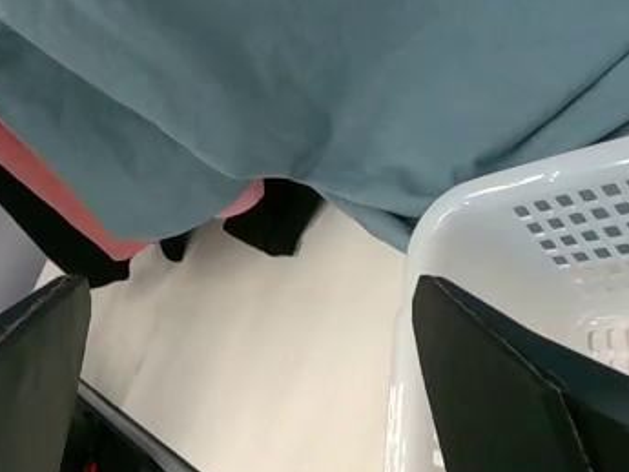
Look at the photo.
Operator: Report the depth value at the surface at (185, 274). Measure in inches. Tell me briefly.
Robot: 26.3 inches.
Operator: Report the depth value at the surface at (613, 425). Measure in inches. Tell me briefly.
Robot: 2.7 inches.
Operator: Report the depth value at the surface at (190, 383). Measure in inches. Tell me briefly.
Robot: 23.8 inches.
Operator: Report the depth value at the surface at (123, 266). Measure in inches. Tell me briefly.
Robot: 26.5 inches.
Operator: Report the depth value at the surface at (489, 93). Measure in inches. Tell me briefly.
Robot: 18.2 inches.
Operator: Report the depth value at the surface at (318, 61). Measure in inches. Tell me briefly.
Robot: 18.8 inches.
